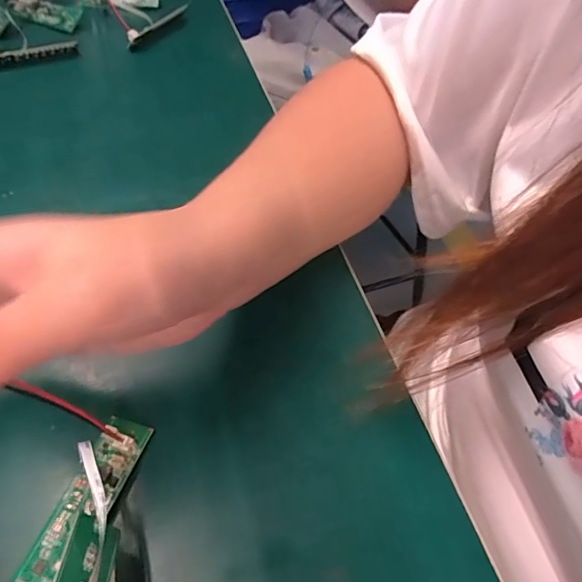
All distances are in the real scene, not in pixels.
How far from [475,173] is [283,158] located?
0.117 metres

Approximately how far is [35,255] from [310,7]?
776mm

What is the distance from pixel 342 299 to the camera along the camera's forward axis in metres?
0.264

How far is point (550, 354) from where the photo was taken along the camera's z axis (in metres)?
0.182

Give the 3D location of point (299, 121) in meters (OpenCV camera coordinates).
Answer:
(0.002, -0.093, 0.282)

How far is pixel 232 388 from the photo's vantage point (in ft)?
0.795

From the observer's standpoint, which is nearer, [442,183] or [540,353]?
[540,353]

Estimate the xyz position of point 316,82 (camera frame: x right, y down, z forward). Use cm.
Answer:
(1.3, -12.6, 31.4)

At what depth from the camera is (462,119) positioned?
10.95 inches

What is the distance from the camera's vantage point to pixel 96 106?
42.1 centimetres

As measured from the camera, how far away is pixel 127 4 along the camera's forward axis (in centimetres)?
50.4

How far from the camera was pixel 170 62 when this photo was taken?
0.460m

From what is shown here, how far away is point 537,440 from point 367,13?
2.292 ft

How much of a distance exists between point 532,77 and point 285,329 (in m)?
0.157

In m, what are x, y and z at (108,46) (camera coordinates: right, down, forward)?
(-0.172, -0.223, 0.449)

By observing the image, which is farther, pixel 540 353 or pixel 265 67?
pixel 265 67

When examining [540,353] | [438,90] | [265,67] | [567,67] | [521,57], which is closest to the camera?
[540,353]

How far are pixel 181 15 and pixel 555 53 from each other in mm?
391

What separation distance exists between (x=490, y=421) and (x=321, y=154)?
0.484 ft

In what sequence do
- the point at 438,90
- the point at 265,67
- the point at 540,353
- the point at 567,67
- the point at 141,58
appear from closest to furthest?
the point at 540,353, the point at 567,67, the point at 438,90, the point at 141,58, the point at 265,67

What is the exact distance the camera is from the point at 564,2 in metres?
0.212

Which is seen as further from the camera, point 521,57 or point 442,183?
point 442,183

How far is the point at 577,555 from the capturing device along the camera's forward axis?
7.24 inches
